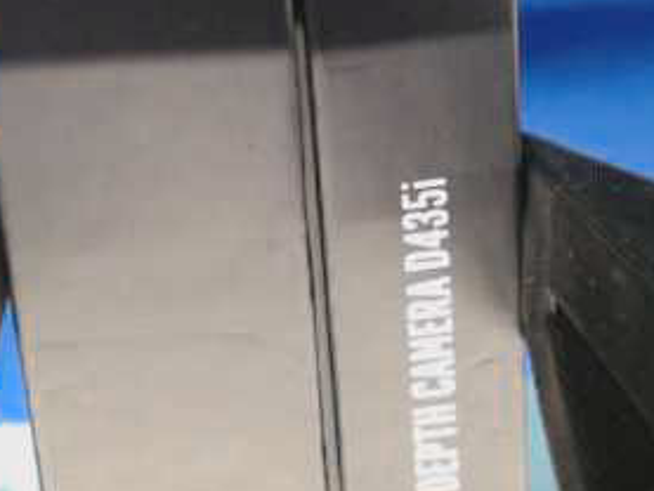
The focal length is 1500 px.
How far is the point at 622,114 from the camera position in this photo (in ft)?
0.85

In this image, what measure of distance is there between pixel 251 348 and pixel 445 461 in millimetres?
26

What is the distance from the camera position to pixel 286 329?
0.16 metres

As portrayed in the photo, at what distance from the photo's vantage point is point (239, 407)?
16.4cm

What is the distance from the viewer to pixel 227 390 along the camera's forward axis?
0.16 m

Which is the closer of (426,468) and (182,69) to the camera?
(182,69)

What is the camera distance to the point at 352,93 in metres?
0.15

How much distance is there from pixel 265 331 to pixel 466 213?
0.03 metres

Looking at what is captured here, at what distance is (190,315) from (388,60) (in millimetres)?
34

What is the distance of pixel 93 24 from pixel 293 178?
2.6cm

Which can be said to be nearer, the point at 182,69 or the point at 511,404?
the point at 182,69

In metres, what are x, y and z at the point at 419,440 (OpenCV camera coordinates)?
(0.010, 0.021, 0.168)

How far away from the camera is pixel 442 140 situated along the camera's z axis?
0.15 metres

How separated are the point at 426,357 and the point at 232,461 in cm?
2.4

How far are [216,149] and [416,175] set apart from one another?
21mm

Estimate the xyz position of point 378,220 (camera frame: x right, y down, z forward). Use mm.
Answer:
(5, -3, 157)

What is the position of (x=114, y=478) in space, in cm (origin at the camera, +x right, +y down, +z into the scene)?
(-2.3, 2.5, 16.5)

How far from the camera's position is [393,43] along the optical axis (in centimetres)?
14.9

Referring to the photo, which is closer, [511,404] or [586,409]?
[586,409]

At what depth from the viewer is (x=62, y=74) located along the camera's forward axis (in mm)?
146

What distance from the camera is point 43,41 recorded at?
145 mm
